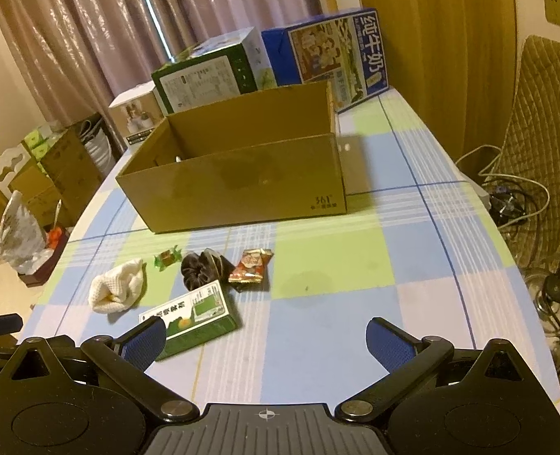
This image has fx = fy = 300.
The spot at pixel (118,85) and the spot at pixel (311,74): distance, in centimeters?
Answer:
Approximately 143.6 centimeters
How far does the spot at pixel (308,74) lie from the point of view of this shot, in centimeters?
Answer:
Approximately 57.5 centimeters
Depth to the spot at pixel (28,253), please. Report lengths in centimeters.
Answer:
Approximately 98.9 centimeters
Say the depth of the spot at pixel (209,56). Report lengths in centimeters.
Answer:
Approximately 52.3 centimeters
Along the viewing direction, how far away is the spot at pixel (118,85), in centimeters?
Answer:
Approximately 147.7 centimeters
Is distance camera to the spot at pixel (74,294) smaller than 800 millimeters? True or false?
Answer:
True
